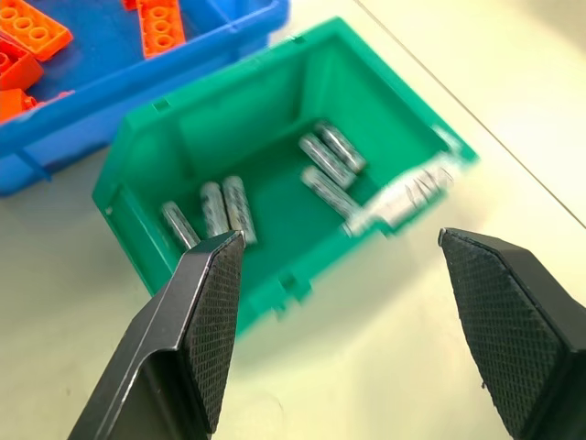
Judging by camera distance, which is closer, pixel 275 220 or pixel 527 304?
pixel 527 304

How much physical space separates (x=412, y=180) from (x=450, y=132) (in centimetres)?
3.8

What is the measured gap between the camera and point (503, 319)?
71 millimetres

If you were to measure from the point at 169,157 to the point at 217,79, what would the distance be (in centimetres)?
5.2

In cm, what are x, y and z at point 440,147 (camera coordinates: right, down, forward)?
(8.4, -4.0, 19.8)

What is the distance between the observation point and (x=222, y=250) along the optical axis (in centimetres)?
8.2

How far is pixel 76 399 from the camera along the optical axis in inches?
7.64

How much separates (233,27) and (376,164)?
0.126 metres

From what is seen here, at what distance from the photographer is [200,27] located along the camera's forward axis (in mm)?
288

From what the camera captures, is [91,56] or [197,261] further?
[91,56]

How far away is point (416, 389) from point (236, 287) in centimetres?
16.4

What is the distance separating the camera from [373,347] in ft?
0.698

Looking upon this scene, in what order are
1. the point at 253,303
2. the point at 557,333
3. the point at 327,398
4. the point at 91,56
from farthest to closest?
1. the point at 91,56
2. the point at 327,398
3. the point at 253,303
4. the point at 557,333

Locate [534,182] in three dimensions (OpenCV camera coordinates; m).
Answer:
(0.185, -0.028, 0.270)

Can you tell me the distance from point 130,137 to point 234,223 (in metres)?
0.080

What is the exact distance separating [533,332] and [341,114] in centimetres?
21.2

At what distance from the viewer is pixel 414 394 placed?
205 mm

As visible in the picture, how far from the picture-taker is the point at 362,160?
250mm

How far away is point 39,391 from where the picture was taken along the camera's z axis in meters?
0.194

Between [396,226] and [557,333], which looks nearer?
[557,333]

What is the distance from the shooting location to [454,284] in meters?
0.096

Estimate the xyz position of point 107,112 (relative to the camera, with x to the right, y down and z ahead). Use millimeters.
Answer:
(-108, -64, 215)

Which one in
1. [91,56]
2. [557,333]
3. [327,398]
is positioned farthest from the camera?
[91,56]
